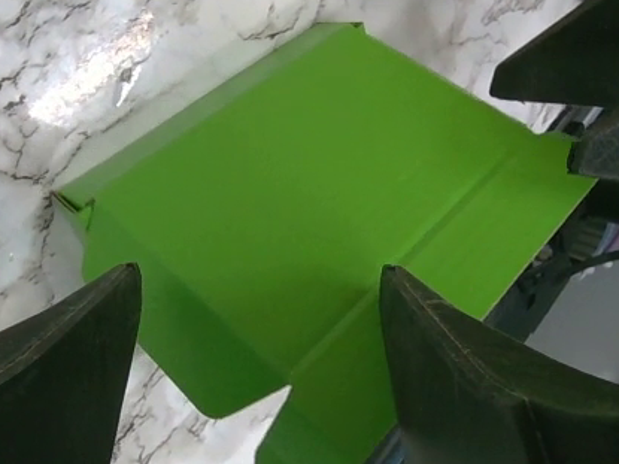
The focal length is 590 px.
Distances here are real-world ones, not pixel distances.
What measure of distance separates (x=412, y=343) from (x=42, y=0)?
14.3 cm

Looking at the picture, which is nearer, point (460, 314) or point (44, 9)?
point (460, 314)

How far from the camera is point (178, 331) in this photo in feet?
0.541

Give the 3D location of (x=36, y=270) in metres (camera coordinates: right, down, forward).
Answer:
(-0.090, 0.013, 0.189)

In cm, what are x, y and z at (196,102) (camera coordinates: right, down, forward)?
(-4.1, -4.7, 20.9)

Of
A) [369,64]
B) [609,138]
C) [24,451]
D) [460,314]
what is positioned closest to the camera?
[24,451]

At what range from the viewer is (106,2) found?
179 mm

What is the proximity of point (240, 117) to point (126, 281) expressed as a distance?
76mm

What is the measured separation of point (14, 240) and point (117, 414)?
8.2cm

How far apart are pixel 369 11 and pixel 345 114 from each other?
92 millimetres

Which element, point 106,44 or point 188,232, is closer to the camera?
point 188,232

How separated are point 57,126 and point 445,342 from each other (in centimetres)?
14.2

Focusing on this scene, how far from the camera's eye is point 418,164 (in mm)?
183

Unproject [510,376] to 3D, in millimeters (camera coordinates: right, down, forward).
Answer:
(26, 19, 78)

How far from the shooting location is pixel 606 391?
71mm

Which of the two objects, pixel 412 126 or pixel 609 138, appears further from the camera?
pixel 412 126

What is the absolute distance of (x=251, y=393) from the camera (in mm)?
152

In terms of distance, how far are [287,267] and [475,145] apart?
78mm

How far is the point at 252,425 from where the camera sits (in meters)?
0.287

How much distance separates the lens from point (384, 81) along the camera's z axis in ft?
0.674

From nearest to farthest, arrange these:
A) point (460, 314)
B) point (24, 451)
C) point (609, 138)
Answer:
point (24, 451)
point (460, 314)
point (609, 138)

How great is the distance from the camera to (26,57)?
0.549 ft

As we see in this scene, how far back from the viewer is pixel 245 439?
287mm
